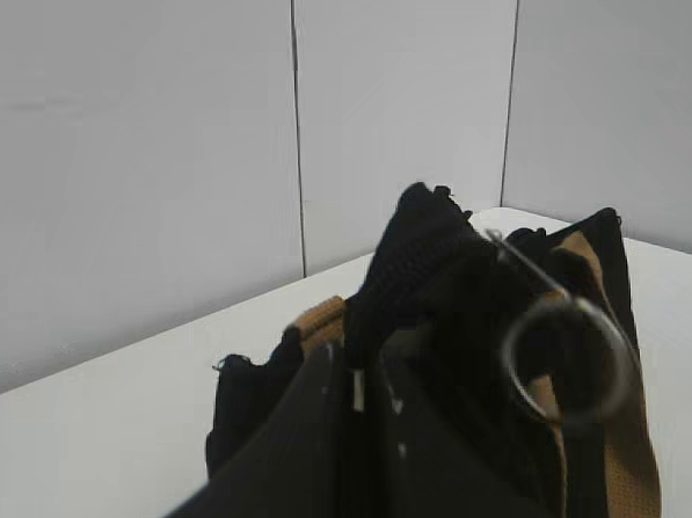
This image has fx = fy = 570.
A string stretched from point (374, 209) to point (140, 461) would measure 47.3 cm.
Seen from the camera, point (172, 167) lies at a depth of 52.8 cm.
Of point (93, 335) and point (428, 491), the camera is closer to point (428, 491).
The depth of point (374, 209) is 74.8 cm.
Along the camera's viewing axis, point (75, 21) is 43.4 cm out.
